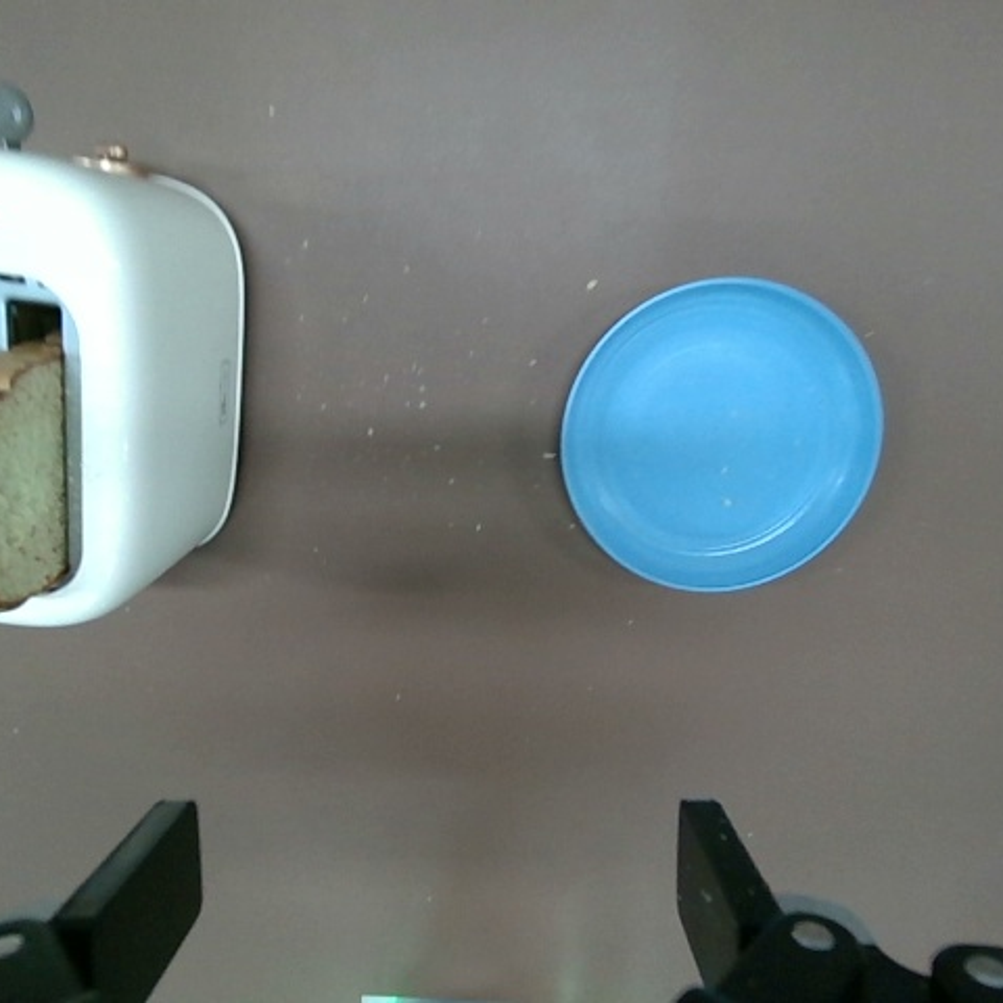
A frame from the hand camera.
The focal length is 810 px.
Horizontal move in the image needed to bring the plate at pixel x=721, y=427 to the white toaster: left.
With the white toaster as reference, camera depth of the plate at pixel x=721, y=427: farther.
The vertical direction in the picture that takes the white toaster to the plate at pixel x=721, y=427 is down.
